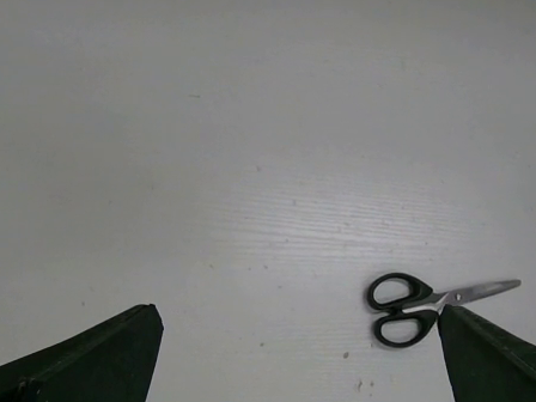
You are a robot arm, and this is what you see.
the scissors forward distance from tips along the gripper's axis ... 14.9 cm
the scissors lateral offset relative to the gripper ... 9.9 cm to the right
